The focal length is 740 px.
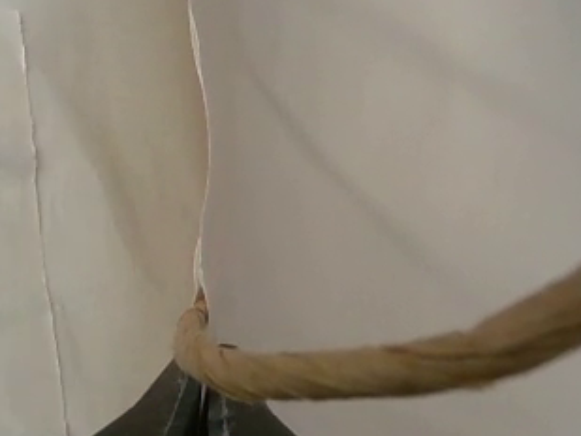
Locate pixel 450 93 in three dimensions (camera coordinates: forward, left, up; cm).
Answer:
(35.7, -7.5, 5.8)

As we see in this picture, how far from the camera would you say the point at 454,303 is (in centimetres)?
33.3

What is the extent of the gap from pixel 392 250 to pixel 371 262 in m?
0.013

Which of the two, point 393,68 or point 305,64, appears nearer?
point 305,64

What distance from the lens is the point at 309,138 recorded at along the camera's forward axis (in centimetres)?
32.3

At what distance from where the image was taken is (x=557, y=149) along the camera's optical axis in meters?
0.357

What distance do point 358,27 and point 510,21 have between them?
77mm

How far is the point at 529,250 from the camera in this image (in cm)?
34.3

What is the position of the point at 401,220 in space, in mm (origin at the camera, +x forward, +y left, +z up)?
(338, -50, -2)

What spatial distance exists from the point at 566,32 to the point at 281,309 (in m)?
0.201

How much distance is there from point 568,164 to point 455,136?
5.4cm

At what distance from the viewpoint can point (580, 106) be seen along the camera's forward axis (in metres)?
0.361

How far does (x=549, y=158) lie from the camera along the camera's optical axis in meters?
0.356

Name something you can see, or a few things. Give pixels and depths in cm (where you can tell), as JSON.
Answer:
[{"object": "cord handle", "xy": [486, 341]}, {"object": "paper", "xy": [429, 96], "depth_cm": 35.4}]

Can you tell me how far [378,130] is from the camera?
342mm

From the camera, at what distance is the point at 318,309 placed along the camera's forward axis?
30.3 cm
